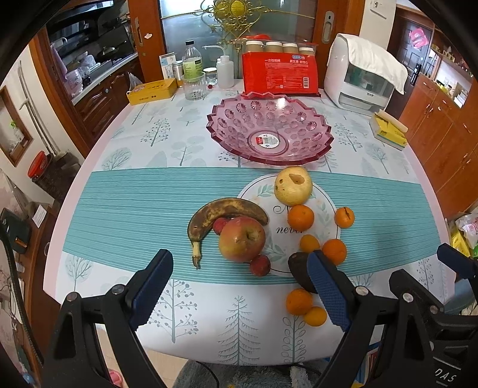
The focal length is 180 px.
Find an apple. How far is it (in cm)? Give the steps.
Pixel: (242, 239)
Edges: (220, 233), (264, 246)
Size in the image = √((264 - 220)² + (246 - 233)²) = 46 px
Physical size ≈ 6.3 cm
Distance = focal length · physical size / size in the image = 180 · 6.3 / 46 = 24.7 cm
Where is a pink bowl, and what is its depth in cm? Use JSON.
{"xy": [270, 128], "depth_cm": 44.4}
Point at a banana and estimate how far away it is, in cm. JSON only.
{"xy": [221, 213], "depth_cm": 29.5}
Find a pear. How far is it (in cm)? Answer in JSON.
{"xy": [293, 185], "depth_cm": 28.9}
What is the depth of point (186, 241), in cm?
29.6
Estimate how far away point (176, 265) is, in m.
0.274
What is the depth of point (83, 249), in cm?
27.5
